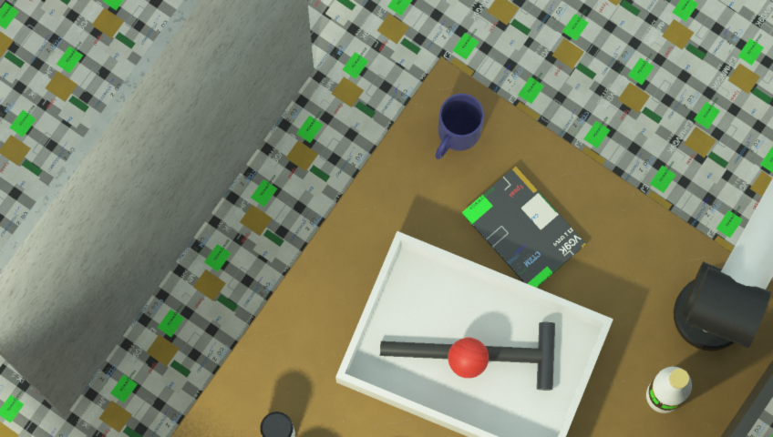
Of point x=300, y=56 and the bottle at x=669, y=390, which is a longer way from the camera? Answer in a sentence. It's point x=300, y=56.
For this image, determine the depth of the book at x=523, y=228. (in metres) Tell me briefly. Approximately 4.71 m.
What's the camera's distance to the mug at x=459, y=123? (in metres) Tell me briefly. Approximately 4.75 m.
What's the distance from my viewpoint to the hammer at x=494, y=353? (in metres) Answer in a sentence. I'd say 4.66 m.
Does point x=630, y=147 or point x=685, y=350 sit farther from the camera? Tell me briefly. Probably point x=630, y=147.
